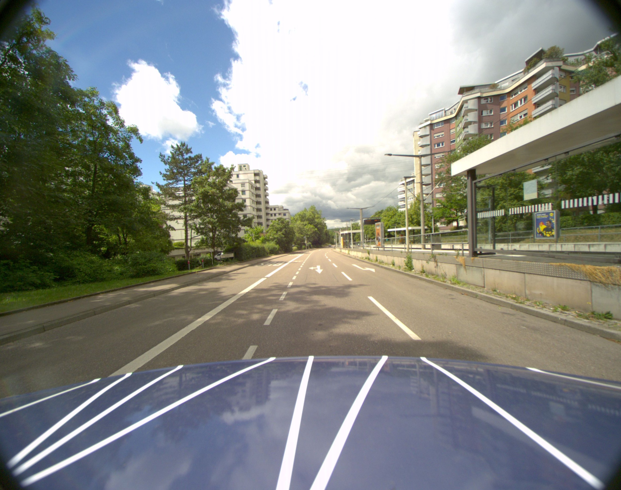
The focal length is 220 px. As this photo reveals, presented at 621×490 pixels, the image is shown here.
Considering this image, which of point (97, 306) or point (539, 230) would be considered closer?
point (97, 306)

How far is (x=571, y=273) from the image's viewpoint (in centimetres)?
413

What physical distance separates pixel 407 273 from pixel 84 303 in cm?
1251

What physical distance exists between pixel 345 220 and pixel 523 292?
75.7 metres

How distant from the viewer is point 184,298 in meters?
7.49

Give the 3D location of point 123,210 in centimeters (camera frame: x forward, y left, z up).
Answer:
(1507, 1299, 255)

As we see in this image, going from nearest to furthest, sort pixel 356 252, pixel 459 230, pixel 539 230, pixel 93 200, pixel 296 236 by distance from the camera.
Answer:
pixel 93 200, pixel 539 230, pixel 356 252, pixel 459 230, pixel 296 236

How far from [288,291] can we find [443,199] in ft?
176

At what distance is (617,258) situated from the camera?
34.0 feet

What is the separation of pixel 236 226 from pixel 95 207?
33.2 feet

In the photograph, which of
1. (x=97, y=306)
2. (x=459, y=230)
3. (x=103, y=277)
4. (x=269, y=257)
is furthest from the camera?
(x=459, y=230)

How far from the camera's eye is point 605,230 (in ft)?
65.1

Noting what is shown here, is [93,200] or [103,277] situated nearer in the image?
[103,277]

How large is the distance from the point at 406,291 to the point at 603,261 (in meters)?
4.54

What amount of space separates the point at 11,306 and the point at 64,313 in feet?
7.25

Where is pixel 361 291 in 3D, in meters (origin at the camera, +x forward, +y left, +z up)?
(7.63, -1.73, -1.54)

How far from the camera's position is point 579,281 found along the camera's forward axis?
156 inches

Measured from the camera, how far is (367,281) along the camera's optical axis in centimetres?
969

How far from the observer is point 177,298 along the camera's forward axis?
761cm

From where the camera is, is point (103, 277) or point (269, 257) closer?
point (103, 277)

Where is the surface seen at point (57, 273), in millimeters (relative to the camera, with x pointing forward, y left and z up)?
(11192, 13066, -1322)

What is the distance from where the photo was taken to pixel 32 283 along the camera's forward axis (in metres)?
9.15

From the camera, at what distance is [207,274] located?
1368 centimetres
